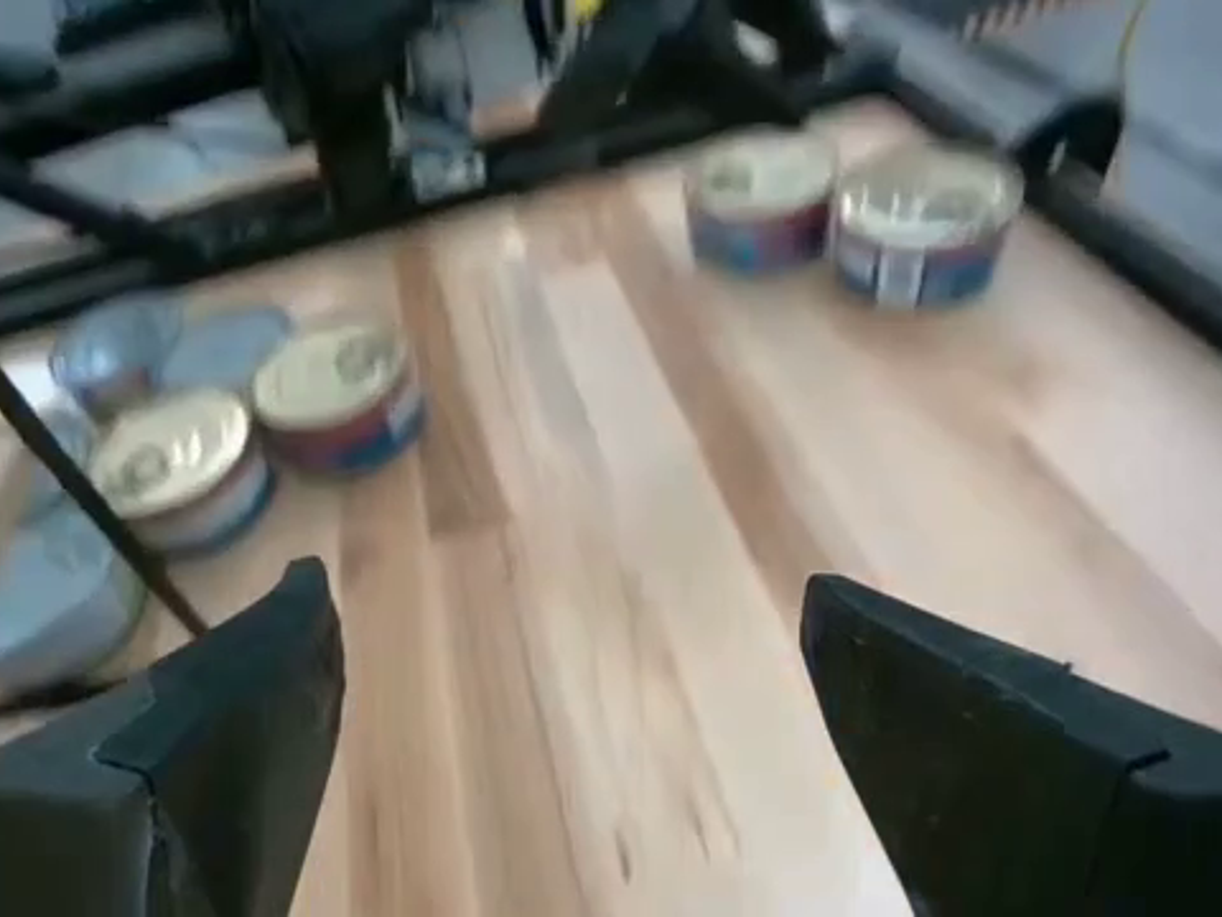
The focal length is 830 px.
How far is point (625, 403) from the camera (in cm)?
41.8
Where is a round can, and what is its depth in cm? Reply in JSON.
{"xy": [927, 205], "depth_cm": 41.0}
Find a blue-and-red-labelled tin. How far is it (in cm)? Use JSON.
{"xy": [762, 182], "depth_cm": 45.6}
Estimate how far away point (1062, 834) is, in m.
0.064
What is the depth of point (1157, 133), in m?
1.911
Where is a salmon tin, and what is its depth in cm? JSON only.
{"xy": [179, 467], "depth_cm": 38.9}
